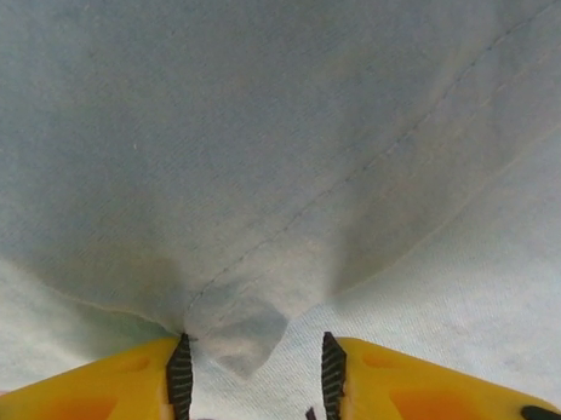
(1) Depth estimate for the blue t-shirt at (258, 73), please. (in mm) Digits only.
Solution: 71
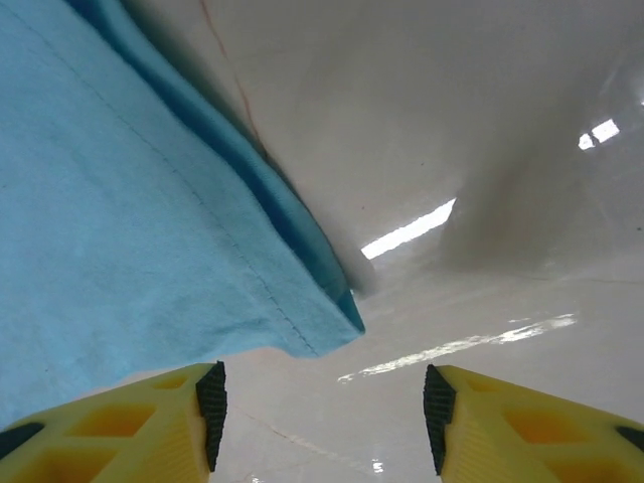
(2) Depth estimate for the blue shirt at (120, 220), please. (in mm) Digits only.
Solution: 125
